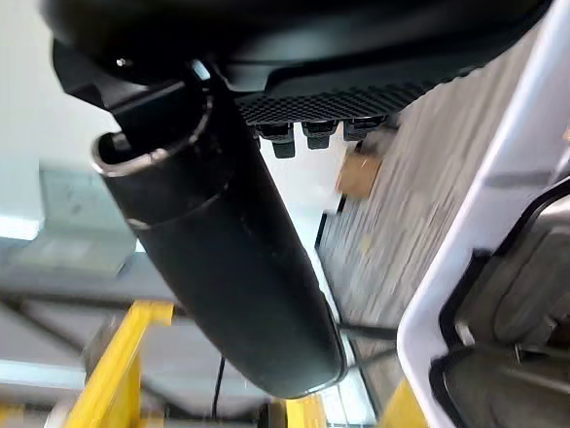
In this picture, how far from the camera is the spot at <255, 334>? Around 7 cm.
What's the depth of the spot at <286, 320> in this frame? It's roughly 7 cm from the lens.
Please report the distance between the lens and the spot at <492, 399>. That's 32 cm.
